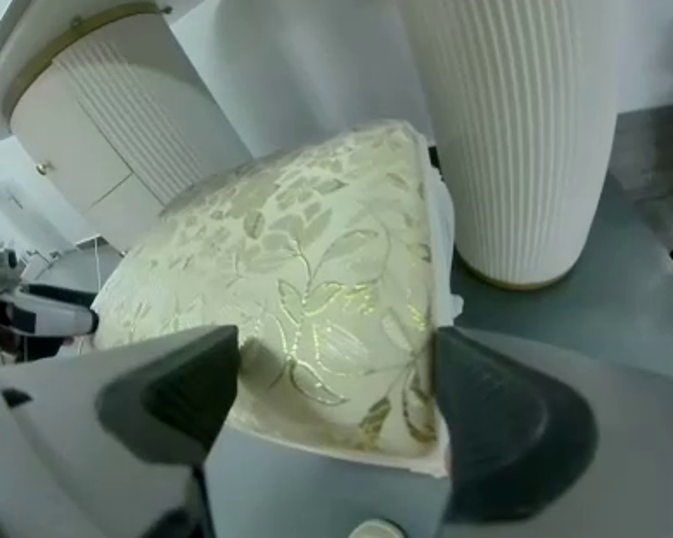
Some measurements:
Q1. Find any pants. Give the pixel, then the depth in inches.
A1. I can't find the pants in this picture.

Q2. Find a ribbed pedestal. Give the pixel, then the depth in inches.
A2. <497, 21>, 5.6 inches

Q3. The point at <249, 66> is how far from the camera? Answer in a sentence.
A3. The distance from the camera to the point at <249, 66> is 22.0 inches.

